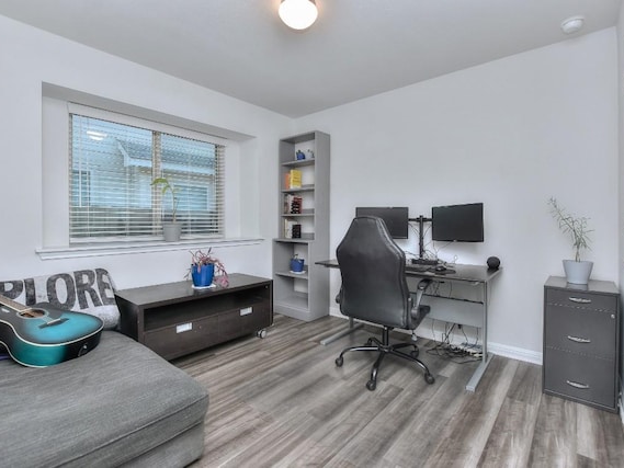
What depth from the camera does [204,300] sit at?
305 centimetres

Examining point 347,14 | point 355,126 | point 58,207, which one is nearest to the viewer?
point 347,14

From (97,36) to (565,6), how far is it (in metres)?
3.20

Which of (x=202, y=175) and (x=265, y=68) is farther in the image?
(x=202, y=175)

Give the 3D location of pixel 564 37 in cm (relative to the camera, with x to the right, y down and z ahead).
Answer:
(185, -144, 230)

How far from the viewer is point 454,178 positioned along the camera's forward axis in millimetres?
2901

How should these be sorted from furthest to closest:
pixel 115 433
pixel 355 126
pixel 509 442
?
pixel 355 126, pixel 509 442, pixel 115 433

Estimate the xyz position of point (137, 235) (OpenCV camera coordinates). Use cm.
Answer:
(-169, 1, 320)

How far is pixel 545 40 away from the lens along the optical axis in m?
2.34

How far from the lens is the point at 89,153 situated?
2868 mm

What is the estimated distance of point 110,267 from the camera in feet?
8.99

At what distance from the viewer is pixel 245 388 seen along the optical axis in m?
2.19

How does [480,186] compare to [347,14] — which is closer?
[347,14]

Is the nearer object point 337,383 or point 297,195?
point 337,383

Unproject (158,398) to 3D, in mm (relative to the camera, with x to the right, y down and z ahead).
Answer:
(-661, 711, 1422)

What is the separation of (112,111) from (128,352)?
2.20m

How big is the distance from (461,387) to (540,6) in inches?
98.9

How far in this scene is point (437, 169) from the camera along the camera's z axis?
3.01m

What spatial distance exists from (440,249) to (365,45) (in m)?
1.85

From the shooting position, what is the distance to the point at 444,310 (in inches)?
108

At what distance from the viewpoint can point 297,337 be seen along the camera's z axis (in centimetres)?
313

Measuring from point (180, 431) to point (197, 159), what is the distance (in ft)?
9.43

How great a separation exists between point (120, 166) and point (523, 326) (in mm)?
3787
